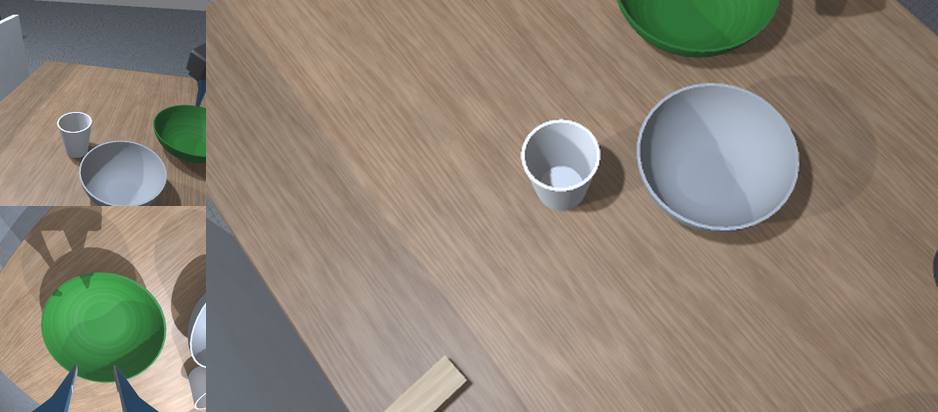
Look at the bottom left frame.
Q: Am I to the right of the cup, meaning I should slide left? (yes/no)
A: no
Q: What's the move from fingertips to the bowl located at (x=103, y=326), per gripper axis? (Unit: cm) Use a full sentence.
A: From the current fingertip position, the bowl located at (x=103, y=326) is reached by moving 1.3 centimetres right, 0.9 centimetres up and 12.4 centimetres forward.
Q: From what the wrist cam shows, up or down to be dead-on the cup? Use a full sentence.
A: To be aimed dead at the cup, I should move in my camera view down.
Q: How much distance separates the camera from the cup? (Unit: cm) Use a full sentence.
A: In this image, the depth of the cup is roughly 20.3 centimetres.
